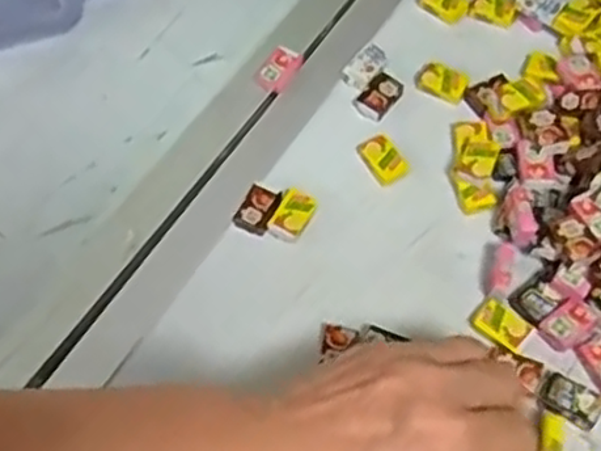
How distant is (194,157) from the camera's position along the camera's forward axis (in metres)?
0.460

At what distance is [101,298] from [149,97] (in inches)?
5.03

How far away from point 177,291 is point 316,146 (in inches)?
4.35

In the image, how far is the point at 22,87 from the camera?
1.602 ft

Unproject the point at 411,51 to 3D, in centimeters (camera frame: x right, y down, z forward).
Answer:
(6.5, -10.1, 48.8)

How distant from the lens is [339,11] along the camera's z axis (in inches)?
20.12

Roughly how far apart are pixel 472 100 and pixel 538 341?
0.143 meters

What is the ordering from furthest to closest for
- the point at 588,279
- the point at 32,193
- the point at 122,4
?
the point at 122,4, the point at 32,193, the point at 588,279

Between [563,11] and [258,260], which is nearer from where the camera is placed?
[258,260]

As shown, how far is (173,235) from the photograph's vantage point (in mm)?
435

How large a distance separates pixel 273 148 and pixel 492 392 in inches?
7.49

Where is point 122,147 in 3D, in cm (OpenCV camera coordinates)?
(-9.9, -4.3, 46.6)

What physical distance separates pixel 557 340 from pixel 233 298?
0.157m

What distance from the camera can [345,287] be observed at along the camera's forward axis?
0.428 metres

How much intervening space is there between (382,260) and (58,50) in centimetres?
23.3

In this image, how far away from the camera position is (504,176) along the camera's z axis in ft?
1.452

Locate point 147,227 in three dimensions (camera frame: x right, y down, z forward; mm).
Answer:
(-80, 1, 438)

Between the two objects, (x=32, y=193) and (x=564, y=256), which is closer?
(x=564, y=256)

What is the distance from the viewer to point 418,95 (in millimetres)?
472

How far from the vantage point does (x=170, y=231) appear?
0.436m

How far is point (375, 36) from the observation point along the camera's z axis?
1.633 ft

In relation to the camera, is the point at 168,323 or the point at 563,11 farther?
the point at 563,11

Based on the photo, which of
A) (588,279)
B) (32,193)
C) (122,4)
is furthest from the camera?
(122,4)
